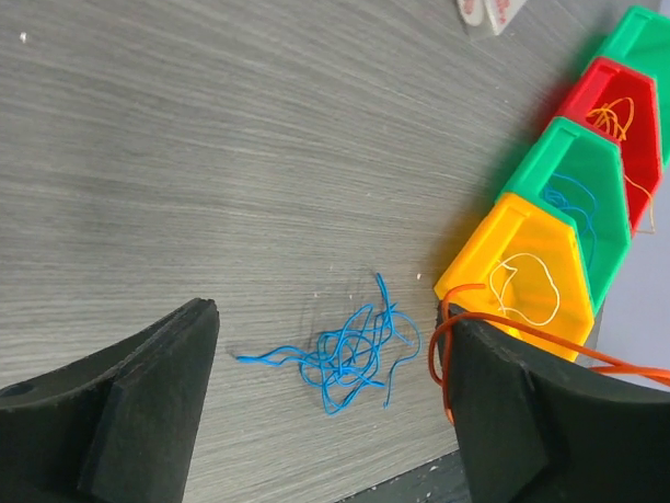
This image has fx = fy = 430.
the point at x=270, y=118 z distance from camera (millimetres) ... 263
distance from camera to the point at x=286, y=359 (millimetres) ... 294
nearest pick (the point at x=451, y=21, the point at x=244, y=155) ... point at x=244, y=155
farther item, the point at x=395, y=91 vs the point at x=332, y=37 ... point at x=395, y=91
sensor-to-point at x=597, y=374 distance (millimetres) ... 82
